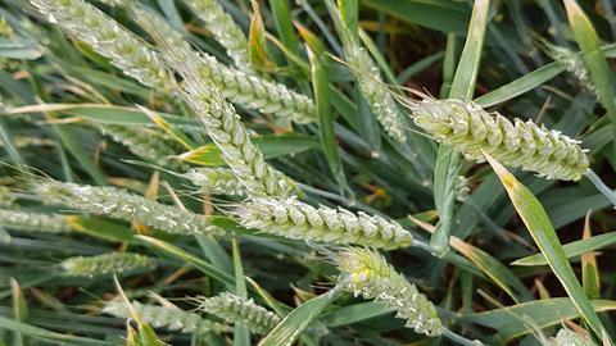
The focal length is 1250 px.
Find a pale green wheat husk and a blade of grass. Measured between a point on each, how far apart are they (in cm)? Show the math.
Pale green wheat husk: at (125, 206), depth ~ 59.3 cm
Blade of grass: at (547, 242), depth ~ 52.4 cm
Difference across the image ~ 18.7 cm
Depth difference = 59.3 - 52.4 = 6.9 cm
Straight-line distance = sqrt(difference across the image**2 + depth difference**2) = sqrt(18.7**2 + 6.9**2) = 19.9 cm
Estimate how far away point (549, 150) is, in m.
0.49
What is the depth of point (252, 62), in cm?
64.9
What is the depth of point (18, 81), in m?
0.75
